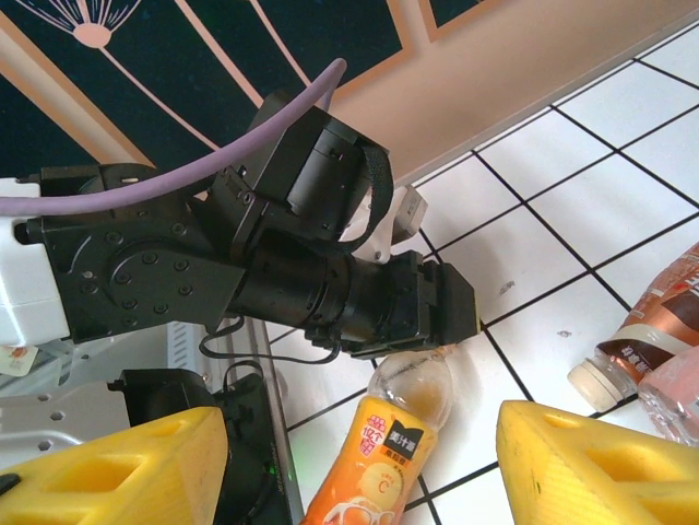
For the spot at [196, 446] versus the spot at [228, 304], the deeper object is the spot at [228, 304].
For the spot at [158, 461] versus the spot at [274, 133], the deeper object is the spot at [274, 133].
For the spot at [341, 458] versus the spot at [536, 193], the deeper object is the spot at [536, 193].
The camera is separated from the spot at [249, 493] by 33.5 centimeters.
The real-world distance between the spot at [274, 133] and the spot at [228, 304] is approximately 8.4 centimeters.
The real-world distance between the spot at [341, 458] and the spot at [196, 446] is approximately 24.1 centimeters.
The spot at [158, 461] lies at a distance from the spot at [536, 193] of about 43.2 centimeters.
